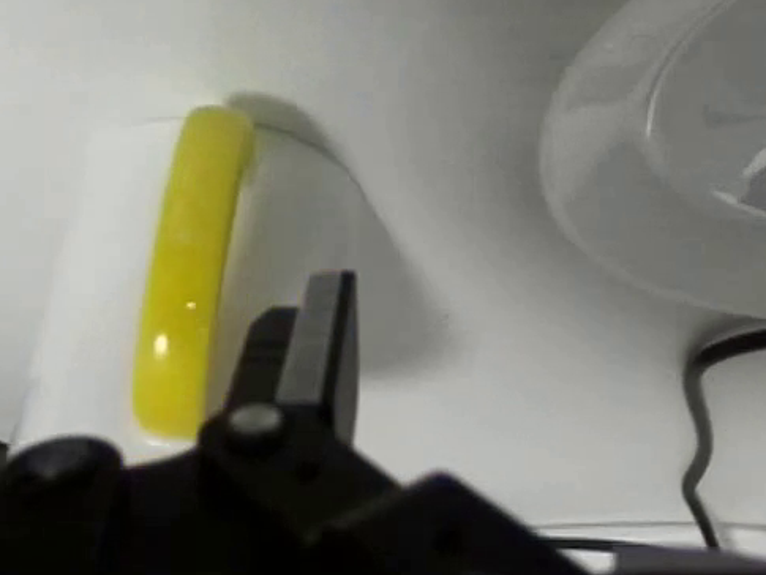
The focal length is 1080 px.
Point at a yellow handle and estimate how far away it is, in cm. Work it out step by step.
Position in the image: (214, 150)
Opposite edges: (159, 435), (218, 107)
Size in pixels = sqrt((218 - 159)**2 + (435 - 107)**2) = 333 px
Real size ~ 7.4 cm
Distance = focal length * real size / size in pixels = 1080 * 7.4 / 333 = 24.0 cm
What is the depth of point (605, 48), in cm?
22.5
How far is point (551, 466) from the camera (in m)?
0.530
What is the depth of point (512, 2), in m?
0.237
